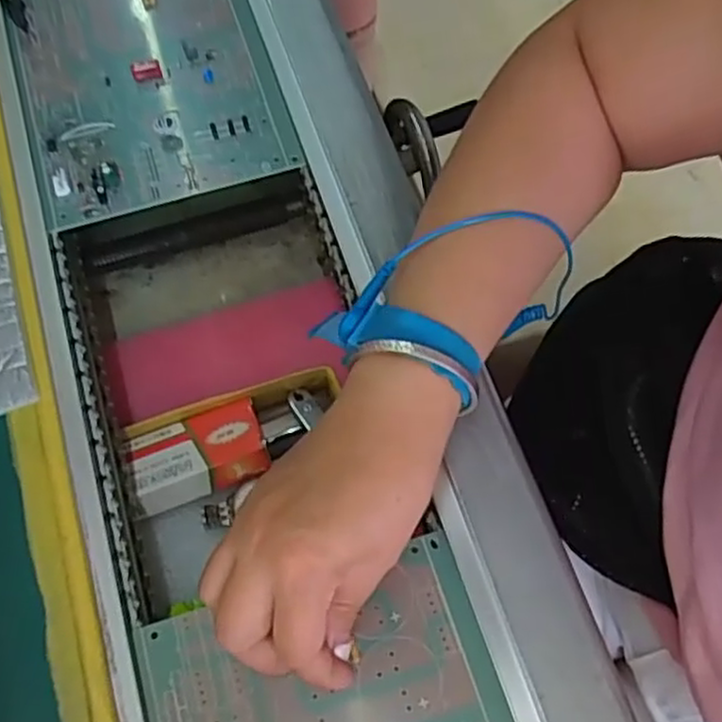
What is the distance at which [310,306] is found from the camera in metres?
0.482

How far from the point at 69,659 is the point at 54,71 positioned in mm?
337

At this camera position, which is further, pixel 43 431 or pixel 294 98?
pixel 294 98

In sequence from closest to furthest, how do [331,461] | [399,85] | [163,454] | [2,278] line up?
[331,461], [2,278], [163,454], [399,85]

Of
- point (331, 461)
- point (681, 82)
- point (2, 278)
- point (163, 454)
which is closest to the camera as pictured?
point (331, 461)

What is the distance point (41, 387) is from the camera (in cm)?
34.0

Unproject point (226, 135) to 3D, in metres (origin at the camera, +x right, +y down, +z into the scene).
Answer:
(-0.077, -0.129, 0.420)

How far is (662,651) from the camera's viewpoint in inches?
15.26

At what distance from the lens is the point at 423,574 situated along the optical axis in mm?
322

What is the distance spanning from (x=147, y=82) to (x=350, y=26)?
233 mm

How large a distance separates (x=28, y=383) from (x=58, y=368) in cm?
1.8

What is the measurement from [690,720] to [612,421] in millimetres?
170

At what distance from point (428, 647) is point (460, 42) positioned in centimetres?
64.9

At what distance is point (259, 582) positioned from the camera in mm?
278

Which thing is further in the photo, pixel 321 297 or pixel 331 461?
pixel 321 297

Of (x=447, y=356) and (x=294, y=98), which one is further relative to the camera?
(x=294, y=98)

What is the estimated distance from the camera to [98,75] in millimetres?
437

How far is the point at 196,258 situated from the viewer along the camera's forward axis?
0.506 m

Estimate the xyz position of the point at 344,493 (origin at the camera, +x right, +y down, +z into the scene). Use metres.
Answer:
(-0.007, 0.051, 0.273)

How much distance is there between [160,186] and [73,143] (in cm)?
6.0

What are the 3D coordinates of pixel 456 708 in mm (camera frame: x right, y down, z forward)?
(40, 147, 298)

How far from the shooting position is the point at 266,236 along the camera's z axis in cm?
51.0

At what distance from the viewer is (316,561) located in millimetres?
263
